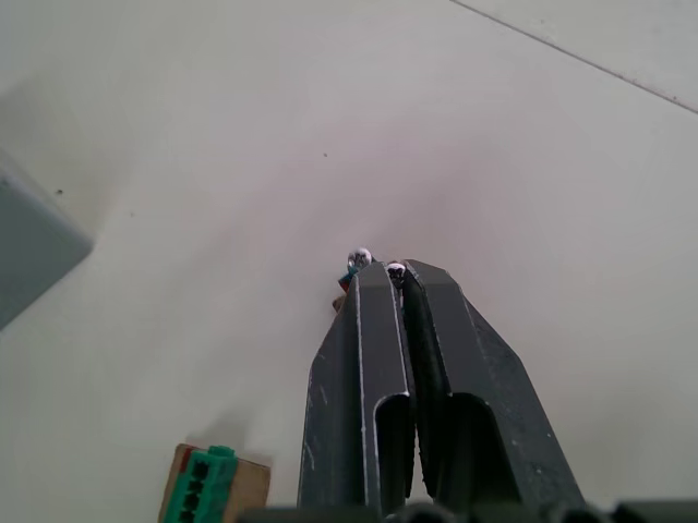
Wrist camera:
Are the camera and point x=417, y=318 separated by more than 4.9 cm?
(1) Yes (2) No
1
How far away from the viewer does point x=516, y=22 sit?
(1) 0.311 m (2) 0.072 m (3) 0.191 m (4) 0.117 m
3
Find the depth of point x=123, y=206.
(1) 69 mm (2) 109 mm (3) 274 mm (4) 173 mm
4
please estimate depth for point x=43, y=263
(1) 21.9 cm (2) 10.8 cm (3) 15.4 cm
3
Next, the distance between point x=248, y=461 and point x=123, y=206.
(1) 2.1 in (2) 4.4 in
2
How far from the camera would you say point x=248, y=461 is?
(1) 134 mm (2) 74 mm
1
